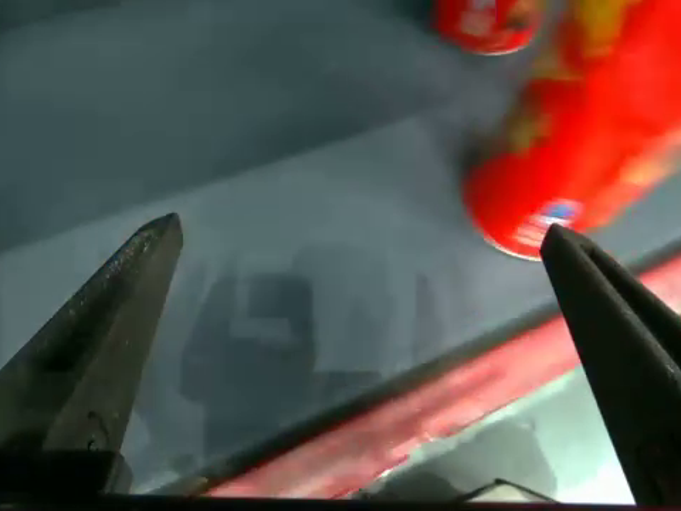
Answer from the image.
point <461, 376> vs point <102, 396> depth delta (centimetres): 12.7
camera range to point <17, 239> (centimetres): 22.2
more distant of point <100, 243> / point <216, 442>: point <100, 243>
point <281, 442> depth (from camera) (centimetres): 18.8
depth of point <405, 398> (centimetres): 20.2
